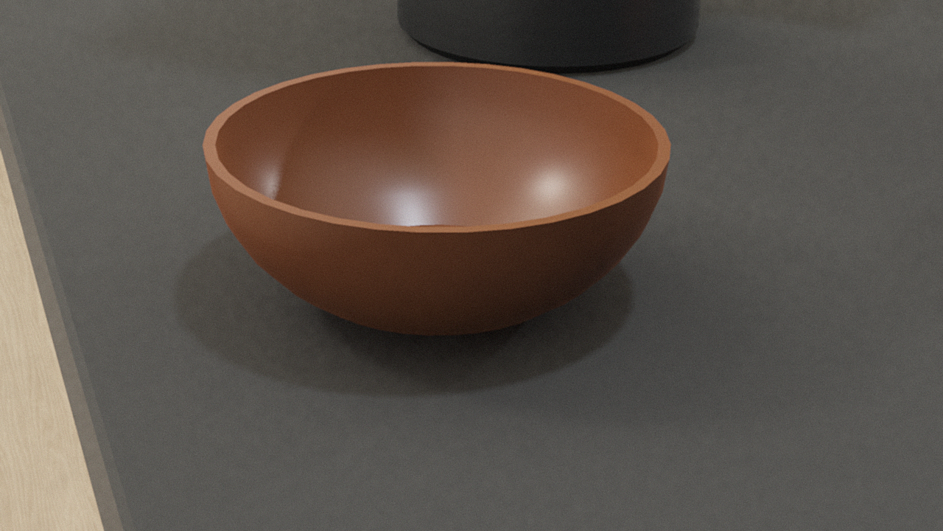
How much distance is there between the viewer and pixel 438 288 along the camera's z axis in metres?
0.395

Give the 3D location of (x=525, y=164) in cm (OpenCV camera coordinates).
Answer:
(1.5, -2.7, 48.4)

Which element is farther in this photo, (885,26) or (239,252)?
(885,26)

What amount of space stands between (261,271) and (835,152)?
0.190 meters

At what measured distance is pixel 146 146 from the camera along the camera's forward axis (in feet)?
1.781

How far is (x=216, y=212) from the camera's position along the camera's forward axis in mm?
498

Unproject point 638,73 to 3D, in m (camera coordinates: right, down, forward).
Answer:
(0.058, -0.066, 0.611)

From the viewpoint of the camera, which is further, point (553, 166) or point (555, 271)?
point (553, 166)

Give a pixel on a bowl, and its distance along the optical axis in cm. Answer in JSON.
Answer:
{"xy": [436, 177], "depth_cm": 48.7}

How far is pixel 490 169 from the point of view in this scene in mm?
487

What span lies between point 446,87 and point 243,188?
0.324 feet

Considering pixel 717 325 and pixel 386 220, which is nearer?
pixel 717 325

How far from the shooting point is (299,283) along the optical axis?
1.347ft

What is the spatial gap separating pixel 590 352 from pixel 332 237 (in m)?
0.074

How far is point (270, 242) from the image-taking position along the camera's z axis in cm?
40.4

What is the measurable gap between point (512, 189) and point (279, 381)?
103mm

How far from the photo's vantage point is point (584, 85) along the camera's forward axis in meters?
0.473

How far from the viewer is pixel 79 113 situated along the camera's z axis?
1.864ft
